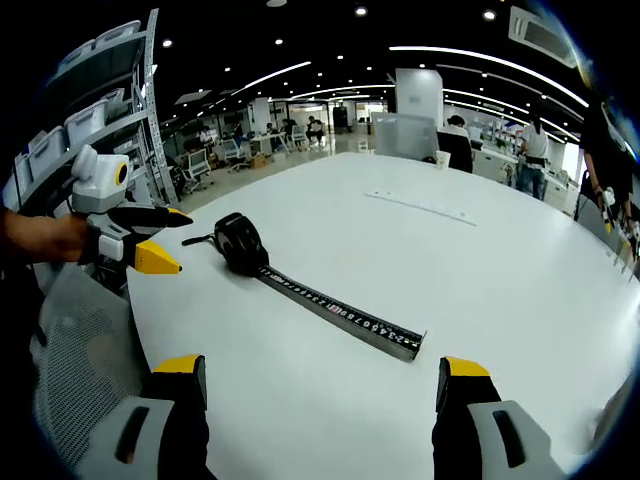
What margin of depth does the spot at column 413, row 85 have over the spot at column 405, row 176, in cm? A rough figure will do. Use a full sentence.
Relative to the camera, the spot at column 413, row 85 is deeper than the spot at column 405, row 176 by 287 centimeters.
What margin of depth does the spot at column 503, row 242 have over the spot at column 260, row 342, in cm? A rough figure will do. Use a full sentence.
Relative to the camera, the spot at column 503, row 242 is deeper than the spot at column 260, row 342 by 11 centimeters.
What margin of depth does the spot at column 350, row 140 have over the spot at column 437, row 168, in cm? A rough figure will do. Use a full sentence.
Relative to the camera, the spot at column 350, row 140 is deeper than the spot at column 437, row 168 by 414 centimeters.
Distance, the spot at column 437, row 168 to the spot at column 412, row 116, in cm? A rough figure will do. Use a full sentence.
The distance from the spot at column 437, row 168 to the spot at column 412, row 116 is 54 centimeters.
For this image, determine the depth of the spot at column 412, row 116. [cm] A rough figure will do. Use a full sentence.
From the lens, the spot at column 412, row 116 is about 102 centimeters away.
